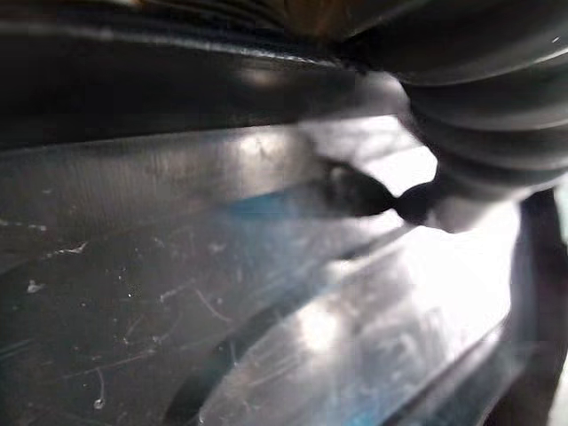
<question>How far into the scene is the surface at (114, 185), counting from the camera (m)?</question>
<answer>The depth of the surface at (114, 185) is 0.067 meters.</answer>
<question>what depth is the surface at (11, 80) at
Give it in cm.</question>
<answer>From where the picture was taken, the surface at (11, 80) is about 4.2 centimeters away.</answer>
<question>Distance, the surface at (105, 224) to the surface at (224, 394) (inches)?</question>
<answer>A straight line from the surface at (105, 224) to the surface at (224, 394) would be 2.4 inches long.</answer>
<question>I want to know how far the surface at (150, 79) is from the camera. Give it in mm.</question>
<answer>From the lens, the surface at (150, 79) is about 50 millimeters away.</answer>
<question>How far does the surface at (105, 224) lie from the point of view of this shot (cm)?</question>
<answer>The distance between the lens and the surface at (105, 224) is 6.6 centimeters.</answer>
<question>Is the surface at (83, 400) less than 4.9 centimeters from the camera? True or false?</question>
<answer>false</answer>
